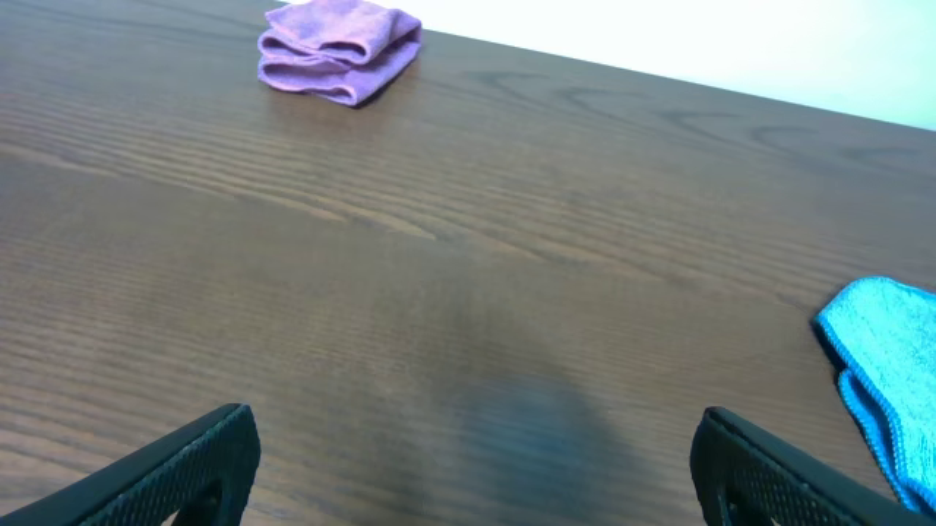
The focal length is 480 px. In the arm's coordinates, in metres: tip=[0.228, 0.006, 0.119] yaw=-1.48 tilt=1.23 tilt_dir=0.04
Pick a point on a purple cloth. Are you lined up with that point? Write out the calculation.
Purple cloth: pixel (340, 44)
Where the gripper would land if it went straight down: below the image
Offset right in the image ≈ -0.105 m
Offset up in the image ≈ 0.373 m
Image right, in the arm's axes = (cos(yaw), sin(yaw)) = (cos(-1.48), sin(-1.48)) = (0.091, -0.996)
Image up, in the arm's axes = (-sin(yaw), cos(yaw)) = (0.996, 0.091)
Move = offset right × image right + offset up × image up = -0.105 × (0.091, -0.996) + 0.373 × (0.996, 0.091) = (0.362, 0.139) m
Target = tip + move = (0.228, 0.006) + (0.362, 0.139) = (0.590, 0.145) m
Distance to move = √(0.362² + 0.139²) = 0.388 m
Lined up (within 0.02 m)? 0.388 ≥ 0.02, so no
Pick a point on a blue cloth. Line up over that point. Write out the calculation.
Blue cloth: pixel (875, 322)
Where the gripper would land if it went straight down: below the image
Offset right in the image ≈ 0.283 m
Offset up in the image ≈ 0.147 m
Image right, in the arm's axes = (cos(yaw), sin(yaw)) = (cos(-1.48), sin(-1.48)) = (0.091, -0.996)
Image up, in the arm's axes = (-sin(yaw), cos(yaw)) = (0.996, 0.091)
Move = offset right × image right + offset up × image up = 0.283 × (0.091, -0.996) + 0.147 × (0.996, 0.091) = (0.172, -0.268) m
Target = tip + move = (0.228, 0.006) + (0.172, -0.268) = (0.400, -0.262) m
Distance to move = √(0.172² + (-0.268)²) = 0.318 m
Lined up already (within 0.02 m)? 0.318 ≥ 0.02, so no
